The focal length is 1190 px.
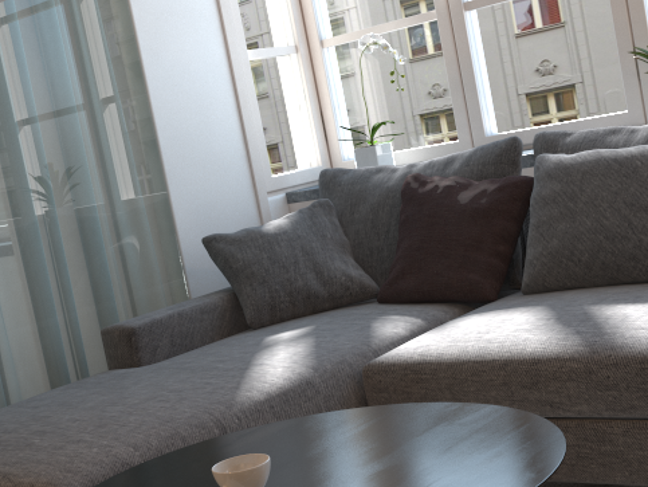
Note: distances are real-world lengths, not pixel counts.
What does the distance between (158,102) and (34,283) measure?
34.2 inches

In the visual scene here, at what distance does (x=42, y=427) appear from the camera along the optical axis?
2873mm

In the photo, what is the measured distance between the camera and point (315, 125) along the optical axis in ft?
16.1

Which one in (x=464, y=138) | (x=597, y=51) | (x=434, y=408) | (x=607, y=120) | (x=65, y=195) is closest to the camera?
(x=434, y=408)

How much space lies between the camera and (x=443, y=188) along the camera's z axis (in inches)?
149

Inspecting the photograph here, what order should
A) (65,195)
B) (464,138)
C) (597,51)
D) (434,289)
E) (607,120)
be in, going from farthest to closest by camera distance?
1. (597,51)
2. (464,138)
3. (607,120)
4. (65,195)
5. (434,289)

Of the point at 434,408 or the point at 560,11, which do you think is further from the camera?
the point at 560,11

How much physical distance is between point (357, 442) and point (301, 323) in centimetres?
164

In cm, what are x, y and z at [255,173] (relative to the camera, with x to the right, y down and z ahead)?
(-27, -27, 459)

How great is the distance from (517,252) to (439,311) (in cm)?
37

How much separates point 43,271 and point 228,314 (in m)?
0.61

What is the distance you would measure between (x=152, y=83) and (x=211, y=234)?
23.2 inches

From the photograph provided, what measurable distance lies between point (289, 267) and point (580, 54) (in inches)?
2401

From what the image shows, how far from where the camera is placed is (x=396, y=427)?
6.94 feet

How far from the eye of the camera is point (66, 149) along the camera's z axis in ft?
12.8

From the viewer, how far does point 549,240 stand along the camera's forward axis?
3430mm

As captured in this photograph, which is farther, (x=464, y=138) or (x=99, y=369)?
(x=464, y=138)

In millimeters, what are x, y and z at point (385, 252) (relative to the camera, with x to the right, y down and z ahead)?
(204, 32, 3946)

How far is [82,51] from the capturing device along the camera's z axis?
399 cm

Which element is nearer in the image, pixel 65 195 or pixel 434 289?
pixel 434 289

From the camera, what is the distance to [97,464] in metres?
2.49

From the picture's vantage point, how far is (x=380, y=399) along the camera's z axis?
3072mm

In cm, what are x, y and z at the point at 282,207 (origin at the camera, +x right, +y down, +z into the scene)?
(-17, -14, 471)
